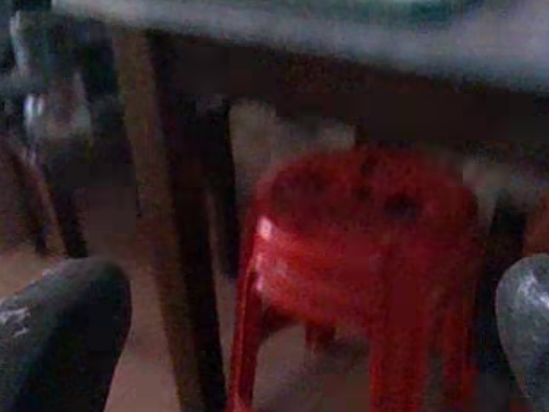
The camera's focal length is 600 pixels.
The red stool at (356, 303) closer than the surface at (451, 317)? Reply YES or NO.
YES
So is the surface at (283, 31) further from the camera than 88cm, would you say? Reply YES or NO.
NO
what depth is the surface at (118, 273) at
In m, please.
0.091m
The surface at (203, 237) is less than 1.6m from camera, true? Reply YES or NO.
YES
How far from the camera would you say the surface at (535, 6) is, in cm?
51.1cm
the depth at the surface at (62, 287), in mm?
80mm
